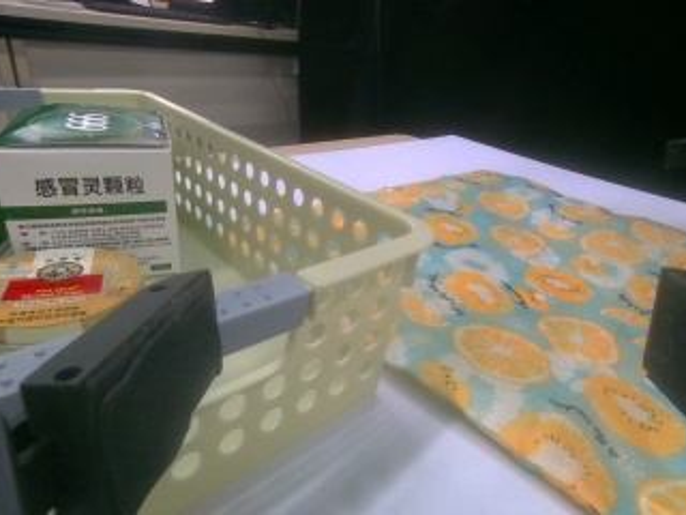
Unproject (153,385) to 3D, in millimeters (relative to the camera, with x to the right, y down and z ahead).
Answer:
(-27, 19, 71)

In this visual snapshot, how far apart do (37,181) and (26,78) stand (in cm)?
133.2

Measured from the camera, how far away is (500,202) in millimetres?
439

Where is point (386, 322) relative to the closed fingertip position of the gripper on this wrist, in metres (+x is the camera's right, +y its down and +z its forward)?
(-0.002, 0.019, 0.076)

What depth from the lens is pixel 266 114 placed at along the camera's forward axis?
174.1 centimetres

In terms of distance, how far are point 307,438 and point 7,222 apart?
180 mm

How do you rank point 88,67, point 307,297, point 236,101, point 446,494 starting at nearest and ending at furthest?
point 307,297 → point 446,494 → point 88,67 → point 236,101

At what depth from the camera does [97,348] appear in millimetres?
65

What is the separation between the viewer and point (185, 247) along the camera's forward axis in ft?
1.035

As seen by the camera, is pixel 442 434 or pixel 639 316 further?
pixel 639 316

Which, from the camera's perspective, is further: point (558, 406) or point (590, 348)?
point (590, 348)

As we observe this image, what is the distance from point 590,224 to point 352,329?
32.4 cm

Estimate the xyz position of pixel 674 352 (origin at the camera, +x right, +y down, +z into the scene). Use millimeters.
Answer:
(61, 18, 80)

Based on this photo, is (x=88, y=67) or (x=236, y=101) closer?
(x=88, y=67)

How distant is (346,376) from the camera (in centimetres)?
18.7

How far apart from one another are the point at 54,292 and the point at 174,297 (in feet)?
0.555

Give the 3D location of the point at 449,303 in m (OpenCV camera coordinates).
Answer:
(0.064, 0.028, 0.273)

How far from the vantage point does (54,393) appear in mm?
57

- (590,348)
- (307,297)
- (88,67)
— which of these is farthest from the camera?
(88,67)

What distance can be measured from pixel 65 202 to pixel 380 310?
0.171 m

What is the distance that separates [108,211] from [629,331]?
30.6 centimetres

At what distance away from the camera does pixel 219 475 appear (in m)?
0.160

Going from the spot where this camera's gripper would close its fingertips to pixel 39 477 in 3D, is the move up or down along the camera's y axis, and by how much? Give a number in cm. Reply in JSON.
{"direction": "down", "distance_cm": 1.8}

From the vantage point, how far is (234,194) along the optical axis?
0.925 ft

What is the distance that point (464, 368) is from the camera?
0.218m

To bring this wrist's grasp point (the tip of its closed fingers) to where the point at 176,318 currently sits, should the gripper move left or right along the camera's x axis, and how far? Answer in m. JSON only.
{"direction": "left", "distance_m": 0.047}

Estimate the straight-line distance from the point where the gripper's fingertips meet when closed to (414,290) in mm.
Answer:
170
